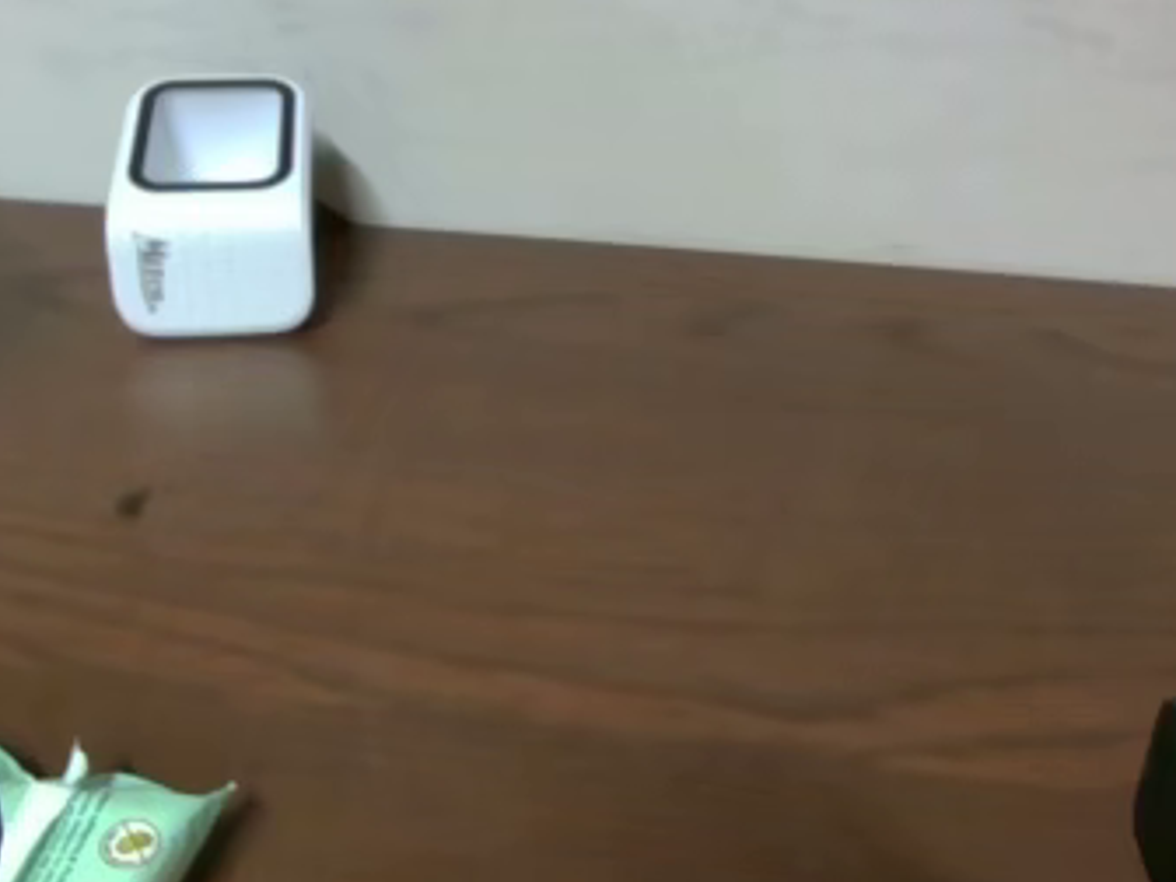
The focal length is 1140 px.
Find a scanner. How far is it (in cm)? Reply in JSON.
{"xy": [215, 208], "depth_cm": 48.6}
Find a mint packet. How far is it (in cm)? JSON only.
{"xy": [85, 876], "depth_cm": 24.7}
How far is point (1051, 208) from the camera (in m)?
0.580
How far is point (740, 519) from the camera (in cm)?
40.9
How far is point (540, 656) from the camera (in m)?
0.346
